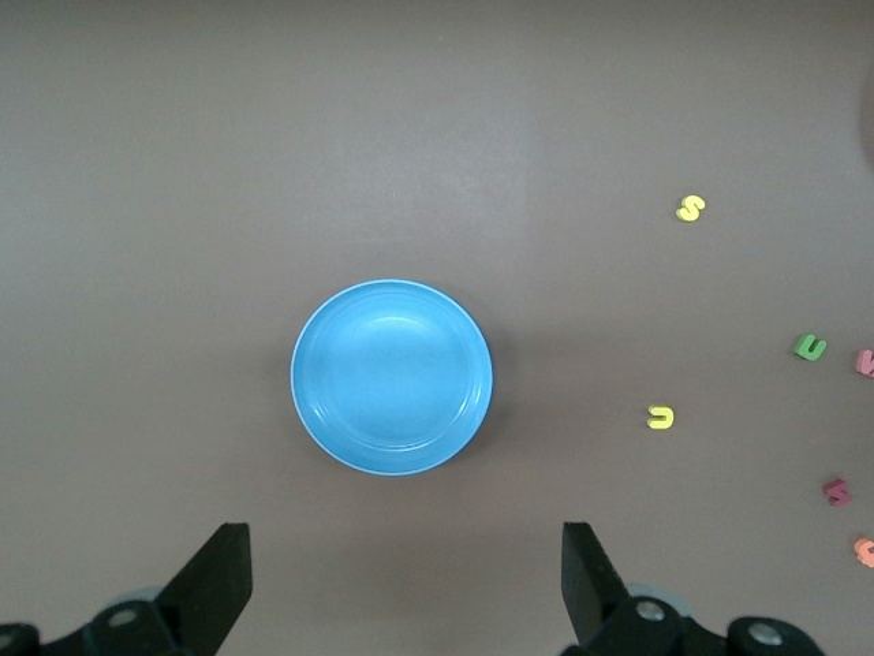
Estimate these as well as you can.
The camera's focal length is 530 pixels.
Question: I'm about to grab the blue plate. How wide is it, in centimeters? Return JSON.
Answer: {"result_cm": 19.8}

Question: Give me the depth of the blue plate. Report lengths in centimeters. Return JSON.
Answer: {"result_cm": 53.8}

